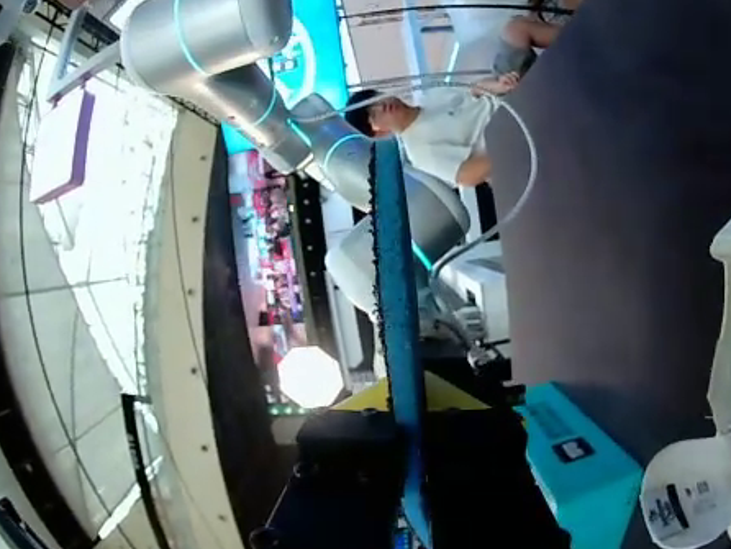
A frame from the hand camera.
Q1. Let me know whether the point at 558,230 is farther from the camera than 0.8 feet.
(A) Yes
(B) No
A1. A

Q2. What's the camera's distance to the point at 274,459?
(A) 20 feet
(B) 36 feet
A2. A

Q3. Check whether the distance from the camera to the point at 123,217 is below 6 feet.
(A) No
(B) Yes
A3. A

